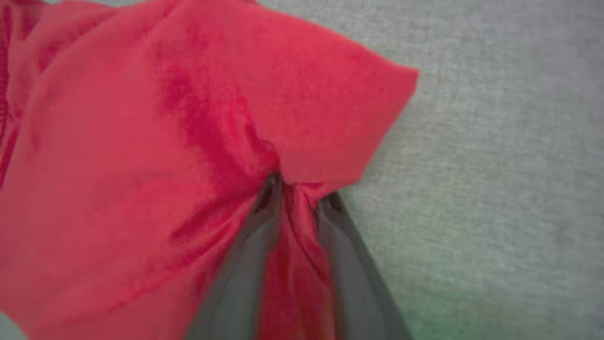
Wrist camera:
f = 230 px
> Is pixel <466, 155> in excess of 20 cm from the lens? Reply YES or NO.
NO
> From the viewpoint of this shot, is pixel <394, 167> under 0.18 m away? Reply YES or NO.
YES
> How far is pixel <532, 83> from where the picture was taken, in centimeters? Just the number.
8.1
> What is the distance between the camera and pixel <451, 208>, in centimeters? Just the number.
8.2
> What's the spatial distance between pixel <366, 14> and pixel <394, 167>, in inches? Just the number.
2.6
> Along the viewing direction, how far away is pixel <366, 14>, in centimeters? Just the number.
9.6
